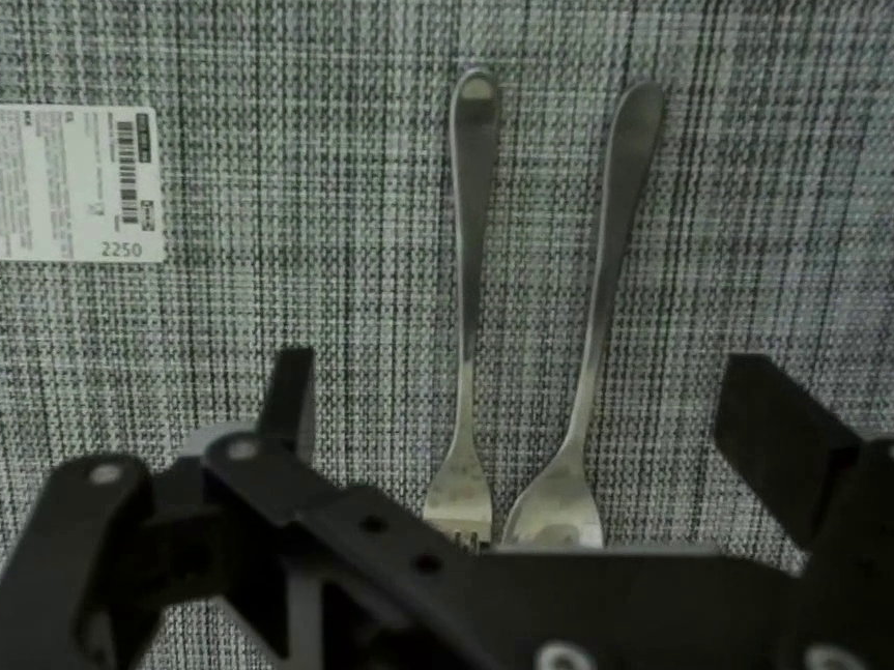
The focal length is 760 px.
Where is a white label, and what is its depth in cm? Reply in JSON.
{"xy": [54, 183], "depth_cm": 21.9}
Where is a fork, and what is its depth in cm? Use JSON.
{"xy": [470, 235], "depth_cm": 22.0}
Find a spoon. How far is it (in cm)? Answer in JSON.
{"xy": [605, 287], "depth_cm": 22.3}
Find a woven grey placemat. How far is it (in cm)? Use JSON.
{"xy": [284, 183], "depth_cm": 21.9}
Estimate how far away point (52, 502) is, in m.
0.101
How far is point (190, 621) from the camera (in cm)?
26.0
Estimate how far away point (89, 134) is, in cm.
21.5
